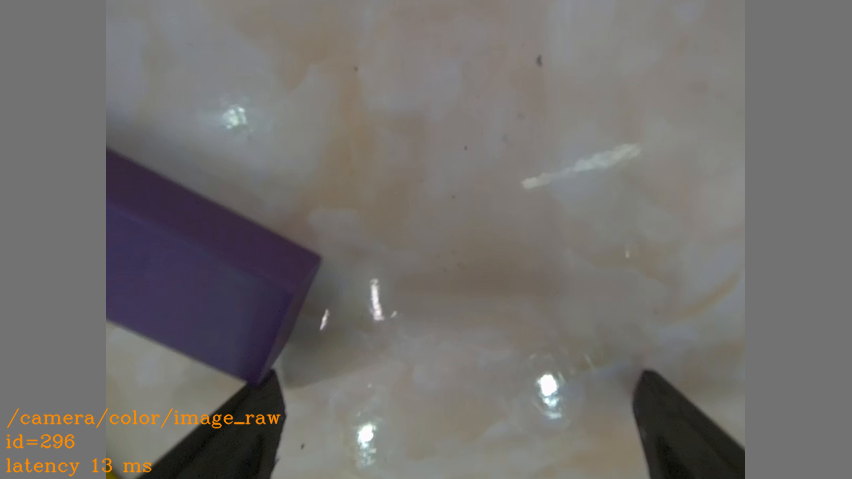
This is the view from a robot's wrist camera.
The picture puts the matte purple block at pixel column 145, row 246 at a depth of 7.2 centimetres.
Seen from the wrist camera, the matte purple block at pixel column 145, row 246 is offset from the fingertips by 6.4 centimetres left.
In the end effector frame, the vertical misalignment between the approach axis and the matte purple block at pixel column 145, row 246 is 4.7 centimetres up.
